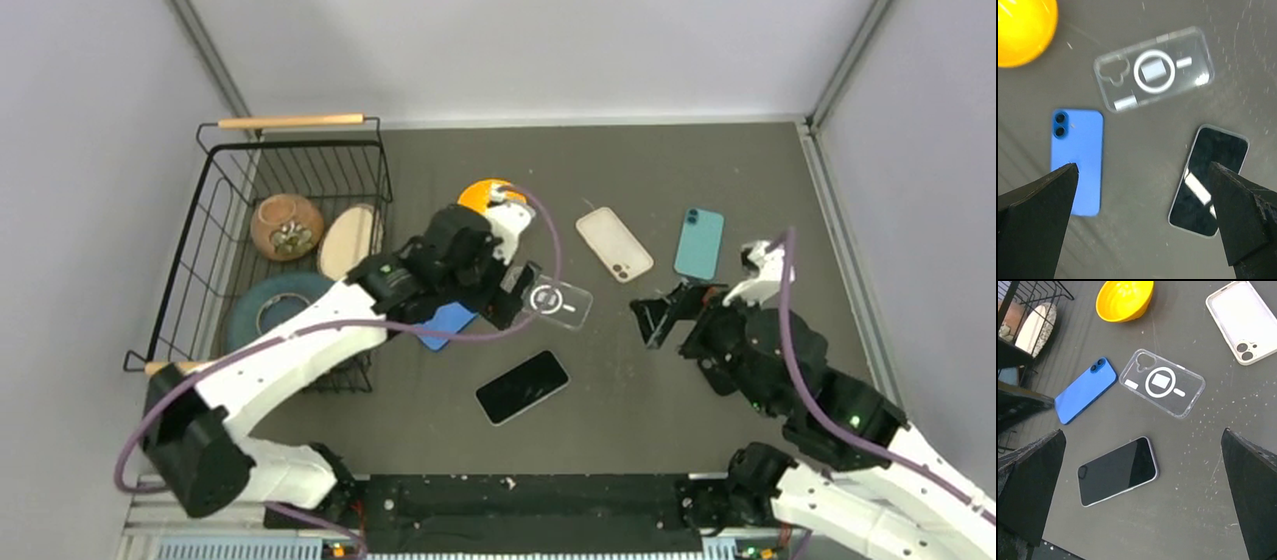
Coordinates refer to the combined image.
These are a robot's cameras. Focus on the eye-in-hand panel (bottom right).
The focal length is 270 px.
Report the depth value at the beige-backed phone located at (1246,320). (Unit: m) I'd say 0.417 m.
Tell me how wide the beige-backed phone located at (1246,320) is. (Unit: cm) Probably around 7.7 cm.
